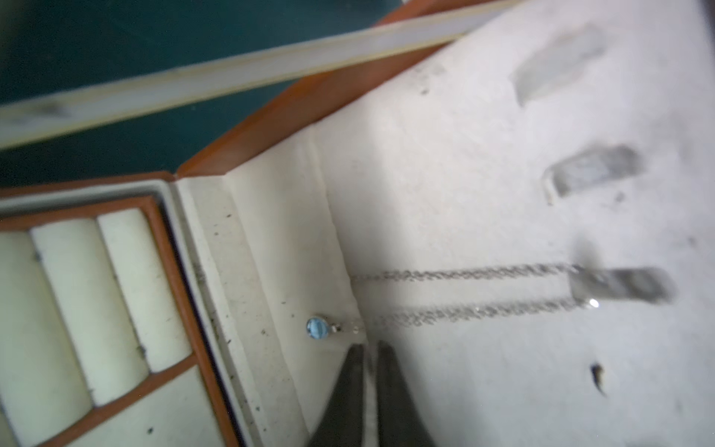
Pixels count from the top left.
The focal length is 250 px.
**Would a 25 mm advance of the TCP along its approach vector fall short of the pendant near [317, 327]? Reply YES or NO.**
NO

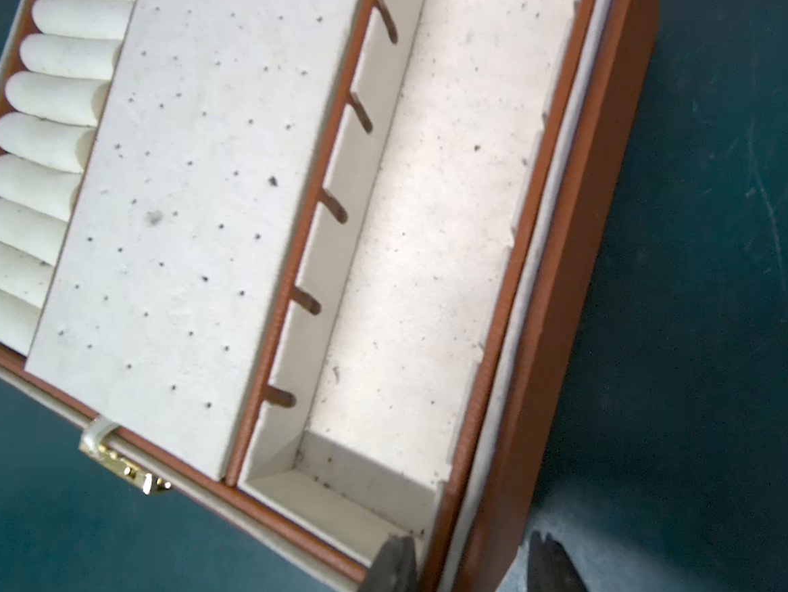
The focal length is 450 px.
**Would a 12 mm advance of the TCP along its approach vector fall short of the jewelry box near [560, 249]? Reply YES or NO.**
YES

